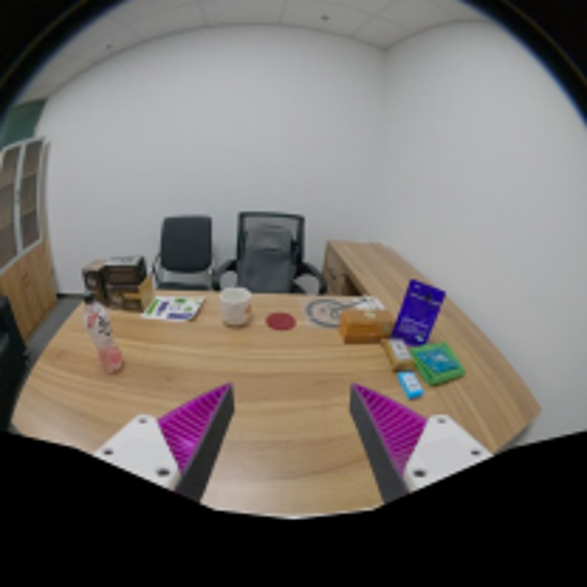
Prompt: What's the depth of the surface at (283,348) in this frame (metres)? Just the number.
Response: 0.64

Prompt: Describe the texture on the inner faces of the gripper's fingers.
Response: The inner faces are covered in ridges that run as parallel lines.

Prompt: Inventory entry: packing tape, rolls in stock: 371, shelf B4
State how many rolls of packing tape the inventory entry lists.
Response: The entry lists 371 rolls of packing tape.

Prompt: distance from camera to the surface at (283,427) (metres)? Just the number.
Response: 0.43

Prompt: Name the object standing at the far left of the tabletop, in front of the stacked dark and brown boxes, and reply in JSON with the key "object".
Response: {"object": "bottle"}

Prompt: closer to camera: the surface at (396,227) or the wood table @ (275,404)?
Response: wood table @ (275,404)

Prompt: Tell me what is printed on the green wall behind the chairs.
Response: The wall behind the chairs is plain white rather than green, and nothing is printed on it.

